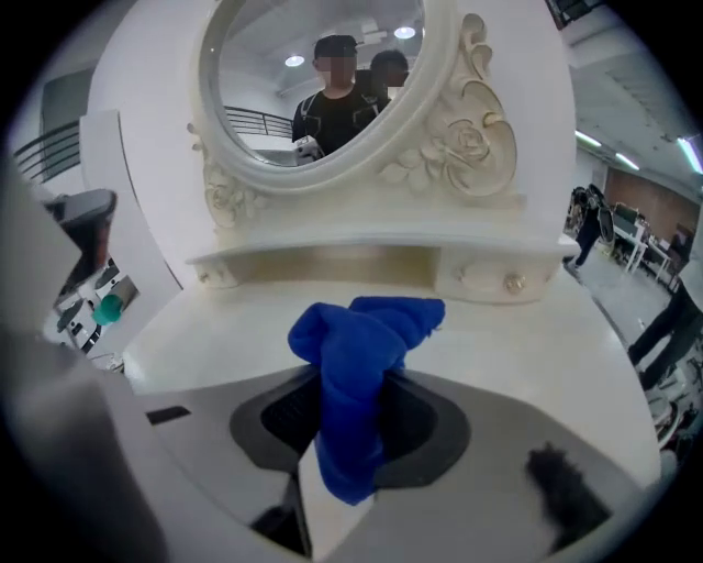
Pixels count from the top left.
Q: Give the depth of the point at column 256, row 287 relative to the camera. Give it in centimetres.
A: roughly 30.8 cm
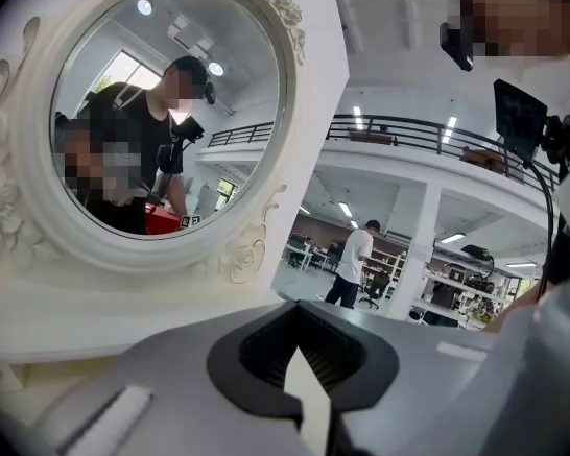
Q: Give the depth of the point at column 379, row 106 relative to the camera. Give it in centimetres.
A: roughly 317.3 cm
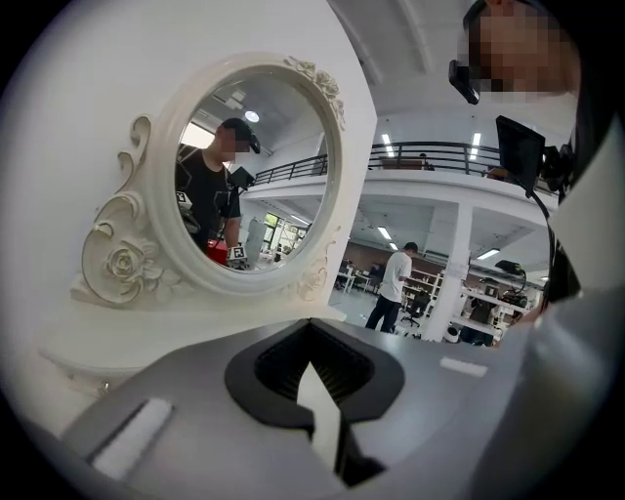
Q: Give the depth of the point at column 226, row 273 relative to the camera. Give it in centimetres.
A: roughly 28.5 cm
